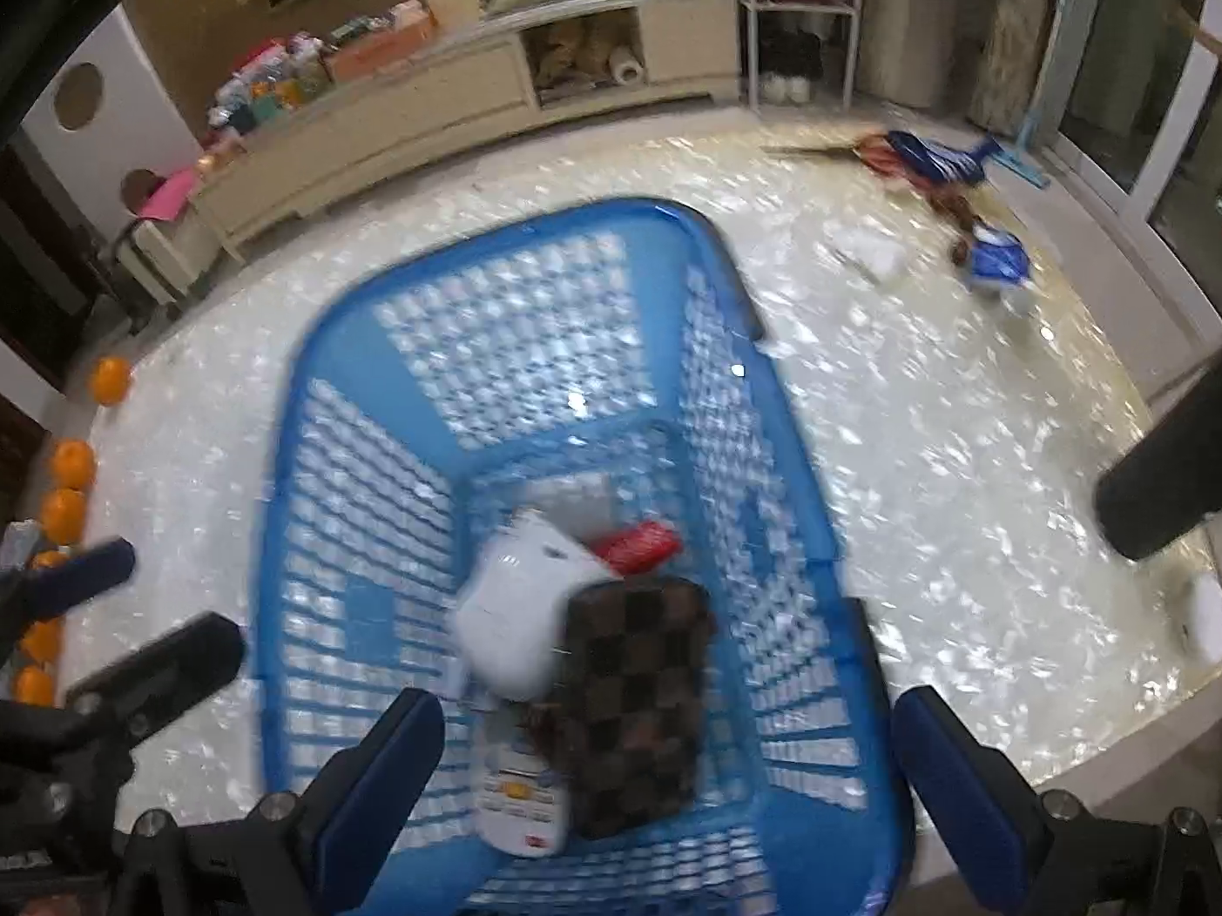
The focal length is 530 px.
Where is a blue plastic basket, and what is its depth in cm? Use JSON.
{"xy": [527, 353], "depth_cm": 26.2}
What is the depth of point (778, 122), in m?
1.184
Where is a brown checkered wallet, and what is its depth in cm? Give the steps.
Location: (640, 710)
Endpoints: (531, 698), (705, 714)
Size in the image = √((705 - 531)² + (714 - 698)²) = 175 px
Physical size ≈ 7.1 cm
Distance from the camera = focal length · physical size / size in the image = 530 · 7.1 / 175 = 21.5 cm
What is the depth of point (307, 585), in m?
0.172
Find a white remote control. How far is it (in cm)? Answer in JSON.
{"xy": [523, 801], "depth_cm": 22.8}
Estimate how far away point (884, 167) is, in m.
0.394
